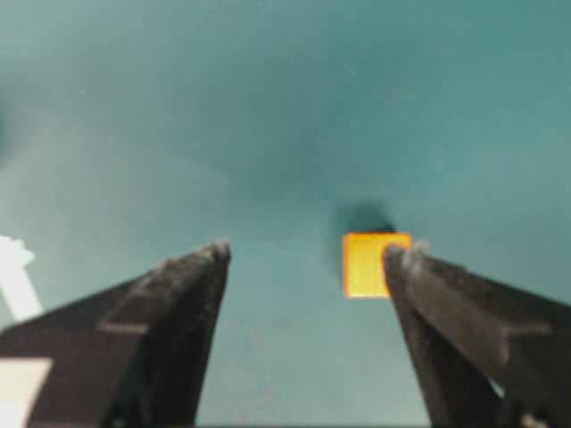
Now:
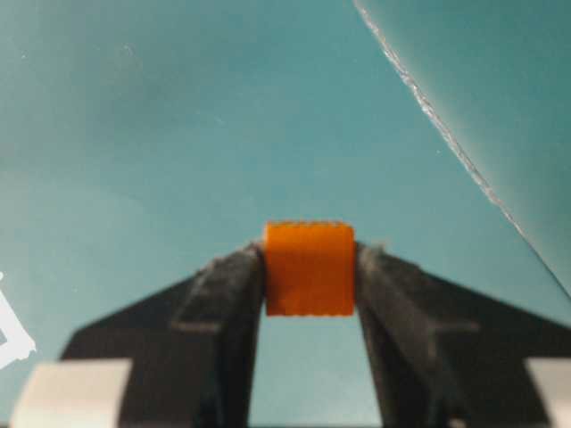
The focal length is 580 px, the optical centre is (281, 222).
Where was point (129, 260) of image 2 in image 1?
hidden
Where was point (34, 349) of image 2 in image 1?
hidden
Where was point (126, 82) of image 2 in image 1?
[228, 23]
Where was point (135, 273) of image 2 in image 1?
hidden
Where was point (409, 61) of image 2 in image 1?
out of view
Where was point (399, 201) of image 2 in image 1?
out of view
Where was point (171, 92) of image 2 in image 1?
[290, 42]
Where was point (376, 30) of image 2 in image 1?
out of view
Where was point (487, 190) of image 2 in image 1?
out of view
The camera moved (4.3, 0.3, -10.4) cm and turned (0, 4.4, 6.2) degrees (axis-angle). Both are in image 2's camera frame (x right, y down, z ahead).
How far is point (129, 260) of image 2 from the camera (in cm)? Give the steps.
In image 1: hidden, so can't triangulate
Depth by eye ≈ 35.2 cm
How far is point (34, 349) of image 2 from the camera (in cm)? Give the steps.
In image 1: hidden, so can't triangulate
Depth by eye ≈ 34.6 cm
